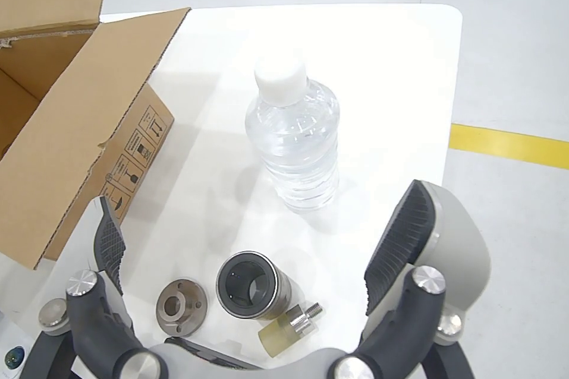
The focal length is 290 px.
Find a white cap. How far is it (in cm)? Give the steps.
Location: (280, 76)
Endpoints: (276, 55), (288, 105)
Span in pixels = √((288 - 276)² + (105 - 55)²) = 51 px
Actual span ≈ 2.9 cm
Distance from the camera = focal length × actual span / span in pixels = 290 × 2.9 / 51 = 16.5 cm
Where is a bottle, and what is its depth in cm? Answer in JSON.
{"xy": [293, 119], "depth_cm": 18.0}
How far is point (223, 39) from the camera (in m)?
0.47
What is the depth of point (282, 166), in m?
0.21
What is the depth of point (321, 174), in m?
0.23
